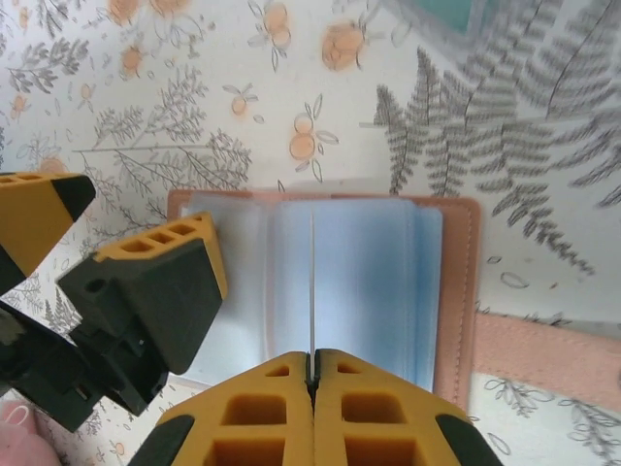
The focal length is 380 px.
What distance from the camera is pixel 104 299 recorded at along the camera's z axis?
0.402 feet

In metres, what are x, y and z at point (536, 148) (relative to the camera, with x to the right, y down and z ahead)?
(0.075, -0.028, 0.126)

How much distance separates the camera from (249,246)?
0.600 feet

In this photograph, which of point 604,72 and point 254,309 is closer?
point 604,72

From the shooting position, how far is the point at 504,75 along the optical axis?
13.0 cm

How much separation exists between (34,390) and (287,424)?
11.4 cm

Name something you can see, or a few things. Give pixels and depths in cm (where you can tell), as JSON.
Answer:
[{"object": "thin sheet", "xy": [311, 282]}, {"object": "card holder", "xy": [456, 291], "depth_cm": 14.1}]

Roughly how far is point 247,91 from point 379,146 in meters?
0.074

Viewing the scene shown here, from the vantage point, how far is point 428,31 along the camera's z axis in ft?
0.464

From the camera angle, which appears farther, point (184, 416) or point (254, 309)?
point (254, 309)

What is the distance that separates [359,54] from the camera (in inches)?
6.11

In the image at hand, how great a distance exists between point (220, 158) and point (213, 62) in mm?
49

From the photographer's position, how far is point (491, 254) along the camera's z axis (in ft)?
0.442

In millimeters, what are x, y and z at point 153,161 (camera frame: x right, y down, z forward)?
(-91, -41, 220)

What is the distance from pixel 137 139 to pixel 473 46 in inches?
7.33

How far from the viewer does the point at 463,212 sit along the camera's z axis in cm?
13.8

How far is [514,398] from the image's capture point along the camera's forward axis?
13.3 centimetres

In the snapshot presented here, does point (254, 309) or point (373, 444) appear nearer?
point (373, 444)
